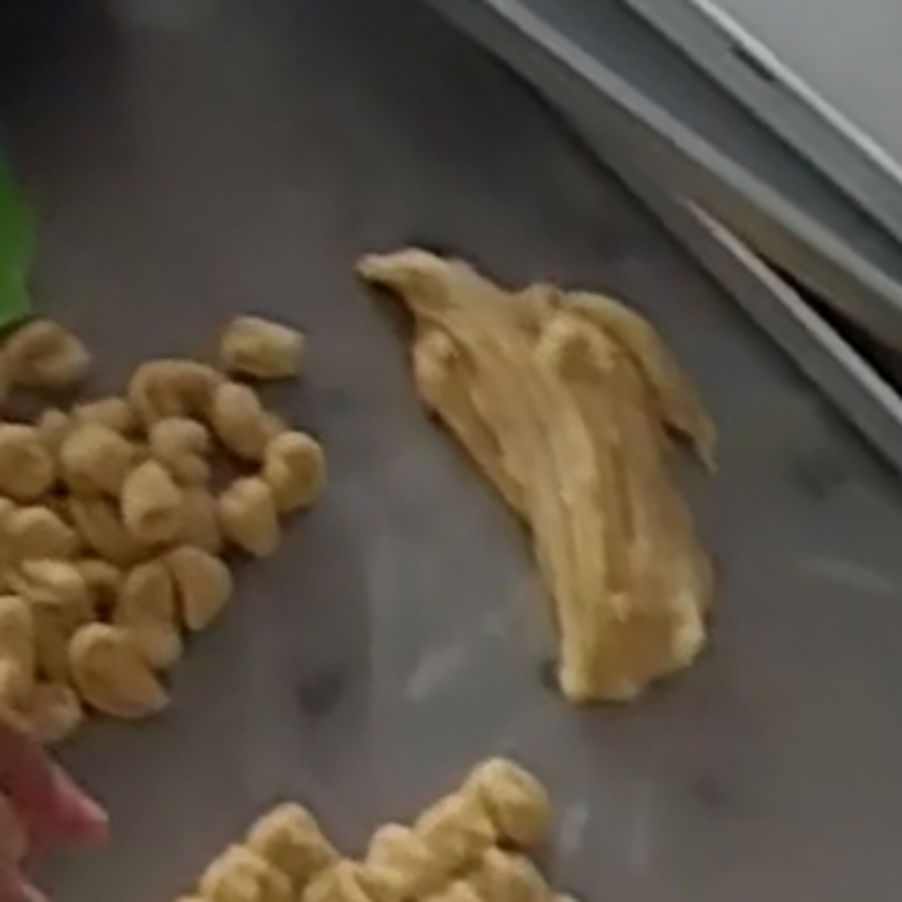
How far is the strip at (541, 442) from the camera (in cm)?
70.3
